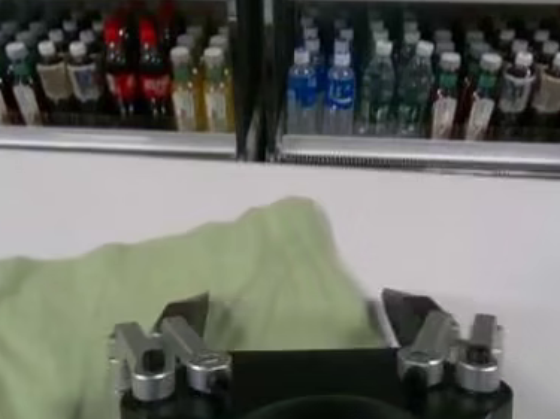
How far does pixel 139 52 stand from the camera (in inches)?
41.56

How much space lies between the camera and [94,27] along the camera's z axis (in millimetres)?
1132

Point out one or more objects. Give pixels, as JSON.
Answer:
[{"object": "cloth", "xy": [163, 264]}]

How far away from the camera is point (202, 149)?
1026 mm

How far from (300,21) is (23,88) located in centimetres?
63.8

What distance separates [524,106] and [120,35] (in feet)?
2.814

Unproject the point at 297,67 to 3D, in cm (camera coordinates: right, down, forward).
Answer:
(3.7, -29.1, 100.6)

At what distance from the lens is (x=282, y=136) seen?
105.6 cm

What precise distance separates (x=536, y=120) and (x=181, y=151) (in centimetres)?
75.5

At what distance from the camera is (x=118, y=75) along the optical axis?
1.041 meters

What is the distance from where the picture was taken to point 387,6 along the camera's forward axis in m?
1.139

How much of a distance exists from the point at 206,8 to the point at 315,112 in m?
0.376

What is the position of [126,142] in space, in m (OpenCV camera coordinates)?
(-0.326, -0.143, 1.047)

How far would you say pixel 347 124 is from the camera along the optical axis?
107.4cm

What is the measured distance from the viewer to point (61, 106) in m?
1.106

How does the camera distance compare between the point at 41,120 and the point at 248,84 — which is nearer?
the point at 248,84
